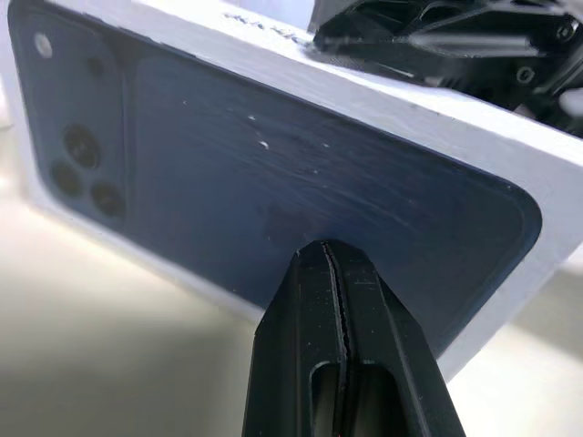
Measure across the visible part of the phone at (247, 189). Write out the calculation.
True size ≈ 15.7 cm
Endpoints: (24, 102), (497, 286)
Apparent size = √((497 − 24)² + (286 − 102)²) = 508 px
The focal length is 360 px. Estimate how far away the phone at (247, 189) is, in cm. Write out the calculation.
Depth = focal length × true size / apparent size = 360 × 15.7 / 508 = 11.1 cm
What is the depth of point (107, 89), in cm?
10.5
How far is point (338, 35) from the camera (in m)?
0.08
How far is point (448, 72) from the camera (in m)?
0.09
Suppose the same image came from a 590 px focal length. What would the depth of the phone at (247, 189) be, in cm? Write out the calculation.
Depth = focal length × true size / apparent size = 590 × 15.7 / 508 = 18.2 cm
